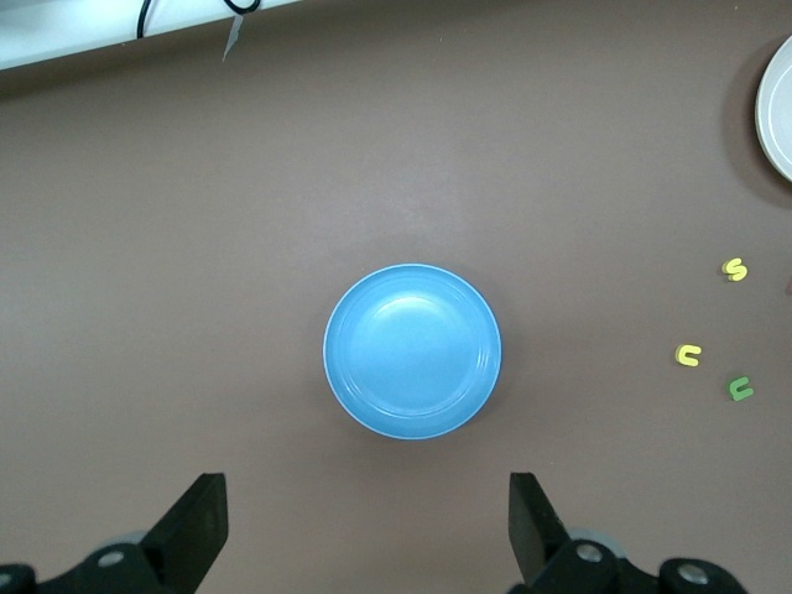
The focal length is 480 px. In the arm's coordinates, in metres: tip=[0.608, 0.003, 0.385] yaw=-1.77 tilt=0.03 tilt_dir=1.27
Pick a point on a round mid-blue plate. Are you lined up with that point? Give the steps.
Round mid-blue plate: pixel (411, 334)
Where the gripper would land: (401, 328)
Gap right in the picture ≈ 0.012 m
Gap up in the picture ≈ -0.008 m
Picture right, in the arm's axes = (cos(yaw), sin(yaw)) = (cos(-1.77), sin(-1.77)) = (-0.198, -0.980)
Picture up, in the arm's axes = (-sin(yaw), cos(yaw)) = (0.980, -0.198)
Move = gap right * picture right + gap up * picture up = 0.012 * (-0.198, -0.980) + (-0.008) * (0.980, -0.198) = (-0.010, -0.010) m
New position = tip + move = (0.608, 0.003) + (-0.010, -0.010) = (0.598, -0.007) m
Length of the move = sqrt((-0.010)^2 + (-0.010)^2) = 0.014 m
Lined up (within 0.02 m)? 0.014 < 0.02, so yes
